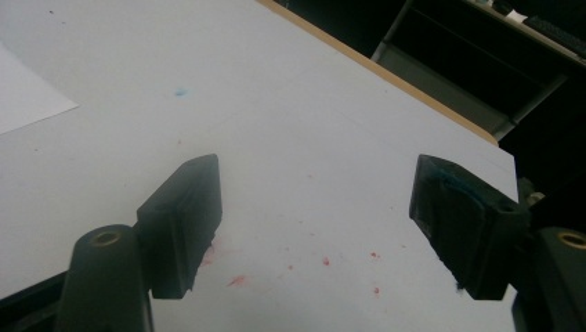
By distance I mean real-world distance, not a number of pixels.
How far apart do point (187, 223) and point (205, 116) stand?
0.187 m

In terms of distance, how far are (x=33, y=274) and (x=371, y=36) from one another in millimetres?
1800

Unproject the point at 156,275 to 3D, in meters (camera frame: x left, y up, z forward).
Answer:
(0.031, -0.025, 0.069)

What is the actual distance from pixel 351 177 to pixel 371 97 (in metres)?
0.158

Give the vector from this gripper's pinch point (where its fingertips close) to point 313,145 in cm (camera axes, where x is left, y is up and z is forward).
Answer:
(-0.9, 2.4, 15.5)

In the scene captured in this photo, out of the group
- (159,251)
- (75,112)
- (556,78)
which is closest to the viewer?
(159,251)

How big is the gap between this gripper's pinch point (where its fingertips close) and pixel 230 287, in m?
0.085

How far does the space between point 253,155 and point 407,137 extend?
19.2 cm

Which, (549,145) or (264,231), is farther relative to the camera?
(549,145)

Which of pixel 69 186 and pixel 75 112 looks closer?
pixel 69 186

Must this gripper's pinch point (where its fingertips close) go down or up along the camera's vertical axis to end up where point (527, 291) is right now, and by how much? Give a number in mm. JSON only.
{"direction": "down", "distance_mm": 20}

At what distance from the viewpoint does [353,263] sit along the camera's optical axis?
197 mm

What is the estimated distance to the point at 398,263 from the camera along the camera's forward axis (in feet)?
0.693

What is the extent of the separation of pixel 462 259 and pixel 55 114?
9.35 inches

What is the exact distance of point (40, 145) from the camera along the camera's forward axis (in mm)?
175

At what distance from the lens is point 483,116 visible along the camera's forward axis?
1.513 metres

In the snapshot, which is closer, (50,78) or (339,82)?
(50,78)

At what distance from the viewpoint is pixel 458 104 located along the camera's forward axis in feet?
5.071

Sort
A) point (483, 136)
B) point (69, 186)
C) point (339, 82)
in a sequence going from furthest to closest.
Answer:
point (483, 136)
point (339, 82)
point (69, 186)

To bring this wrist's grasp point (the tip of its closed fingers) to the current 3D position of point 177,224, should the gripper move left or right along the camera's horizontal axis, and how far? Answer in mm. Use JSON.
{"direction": "left", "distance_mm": 35}

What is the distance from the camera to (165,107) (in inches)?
9.22

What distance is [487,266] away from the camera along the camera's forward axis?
0.068 m

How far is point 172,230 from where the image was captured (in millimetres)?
66

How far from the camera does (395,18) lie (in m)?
1.526

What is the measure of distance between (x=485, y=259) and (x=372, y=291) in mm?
134

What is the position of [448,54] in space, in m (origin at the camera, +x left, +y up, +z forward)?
(-0.762, 0.542, 1.459)

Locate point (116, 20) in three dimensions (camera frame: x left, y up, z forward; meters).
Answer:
(0.173, 0.143, 0.293)
